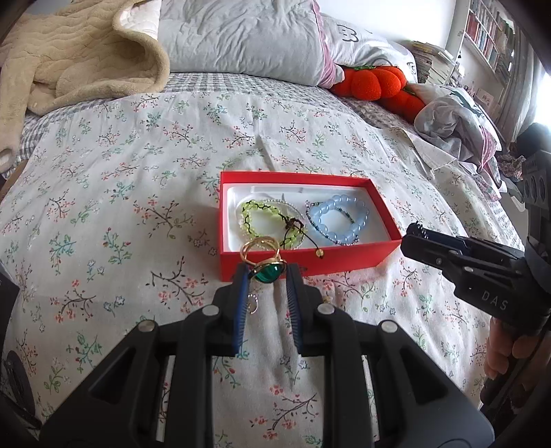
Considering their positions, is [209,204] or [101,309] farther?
[209,204]

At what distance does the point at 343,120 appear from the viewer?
442 millimetres

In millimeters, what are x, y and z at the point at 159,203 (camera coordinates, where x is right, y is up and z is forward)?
(-126, 16, 228)

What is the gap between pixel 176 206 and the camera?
23.0cm

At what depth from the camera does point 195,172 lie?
0.273 metres

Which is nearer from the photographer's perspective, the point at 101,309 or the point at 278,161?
the point at 101,309

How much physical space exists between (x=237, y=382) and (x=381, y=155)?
0.506 m

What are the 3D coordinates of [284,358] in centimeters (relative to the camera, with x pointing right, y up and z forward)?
(1.6, -12.2, 15.2)

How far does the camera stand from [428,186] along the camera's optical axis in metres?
0.381

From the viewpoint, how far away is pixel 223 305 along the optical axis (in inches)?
3.12

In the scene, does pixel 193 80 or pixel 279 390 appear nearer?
pixel 279 390

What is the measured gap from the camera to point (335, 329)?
0.063 meters

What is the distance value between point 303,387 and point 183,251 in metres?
0.170

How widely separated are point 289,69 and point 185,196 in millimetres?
579

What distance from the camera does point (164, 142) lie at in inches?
12.97

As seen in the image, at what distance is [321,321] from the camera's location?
7.0cm

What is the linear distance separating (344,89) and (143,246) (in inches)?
32.64

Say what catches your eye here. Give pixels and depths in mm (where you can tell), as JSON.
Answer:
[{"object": "green bead bracelet", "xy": [266, 222]}, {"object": "blue bead bracelet", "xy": [339, 221]}, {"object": "green stone", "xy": [264, 265], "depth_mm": 122}, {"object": "beige blanket", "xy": [79, 55]}, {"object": "red box", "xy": [303, 264]}]
